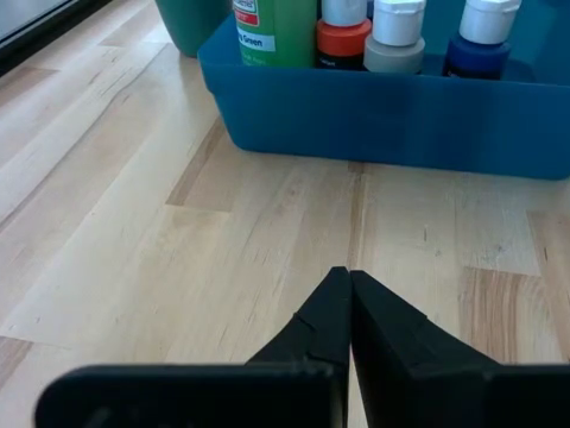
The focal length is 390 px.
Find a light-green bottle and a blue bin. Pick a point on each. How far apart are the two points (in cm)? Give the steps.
Light-green bottle: pixel (274, 21), depth ≈ 20.9 cm
Blue bin: pixel (521, 125), depth ≈ 21.6 cm
Difference across the image ≈ 14.9 cm
Depth difference = 21.6 − 20.9 = 0.7 cm
Total distance = √(difference across the image² + depth difference²) = √(14.9² + 0.7²) = 14.9 cm
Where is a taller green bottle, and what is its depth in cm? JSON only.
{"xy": [197, 21], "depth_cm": 35.4}
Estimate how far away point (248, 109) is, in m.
0.242
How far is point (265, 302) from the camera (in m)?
0.194
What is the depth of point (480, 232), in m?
0.221
